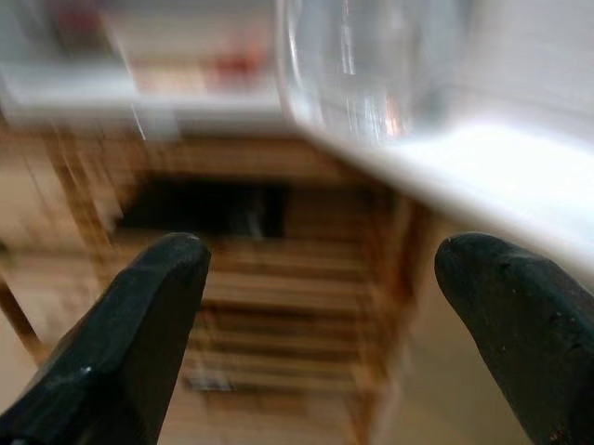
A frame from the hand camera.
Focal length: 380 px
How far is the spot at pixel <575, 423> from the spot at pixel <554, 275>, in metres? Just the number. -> 0.024
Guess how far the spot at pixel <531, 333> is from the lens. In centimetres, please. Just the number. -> 6.8
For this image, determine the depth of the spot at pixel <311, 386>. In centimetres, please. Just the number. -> 82.9
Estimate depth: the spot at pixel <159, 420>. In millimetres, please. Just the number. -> 73
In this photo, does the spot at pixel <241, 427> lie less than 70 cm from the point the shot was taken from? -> No.
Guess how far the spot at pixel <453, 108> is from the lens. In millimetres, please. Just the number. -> 235
